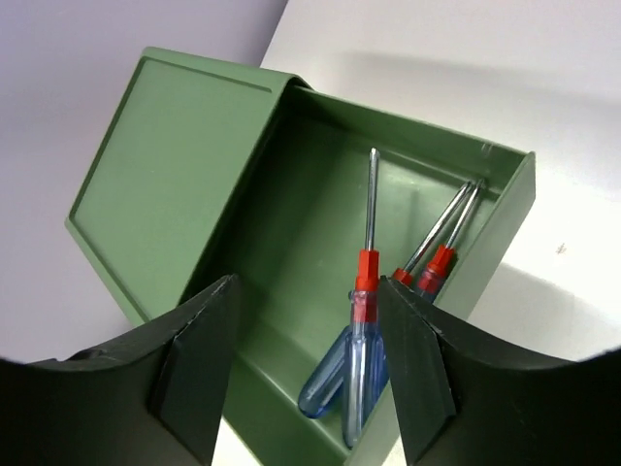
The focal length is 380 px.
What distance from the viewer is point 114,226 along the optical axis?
30.4 centimetres

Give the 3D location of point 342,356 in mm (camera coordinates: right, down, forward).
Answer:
(20, 71, 217)

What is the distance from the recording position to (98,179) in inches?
13.42

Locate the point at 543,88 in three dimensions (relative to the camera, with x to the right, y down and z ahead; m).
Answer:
(0.214, -0.129, 0.341)

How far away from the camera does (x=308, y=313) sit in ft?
0.839

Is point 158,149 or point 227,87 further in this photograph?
point 158,149

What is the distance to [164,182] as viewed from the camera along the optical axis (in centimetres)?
27.5

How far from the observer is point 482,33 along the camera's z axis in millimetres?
391

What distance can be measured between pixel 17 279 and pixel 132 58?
1.087 feet

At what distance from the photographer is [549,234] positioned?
311mm

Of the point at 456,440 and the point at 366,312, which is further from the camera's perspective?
the point at 366,312

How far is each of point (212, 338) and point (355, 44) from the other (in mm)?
482

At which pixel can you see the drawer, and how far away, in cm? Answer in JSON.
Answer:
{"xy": [291, 223], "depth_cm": 27.9}

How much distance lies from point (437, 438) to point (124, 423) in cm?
6.1

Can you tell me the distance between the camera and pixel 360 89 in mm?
471

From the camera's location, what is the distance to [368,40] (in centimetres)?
48.4

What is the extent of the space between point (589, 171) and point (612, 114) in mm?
50

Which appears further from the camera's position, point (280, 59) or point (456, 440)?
point (280, 59)
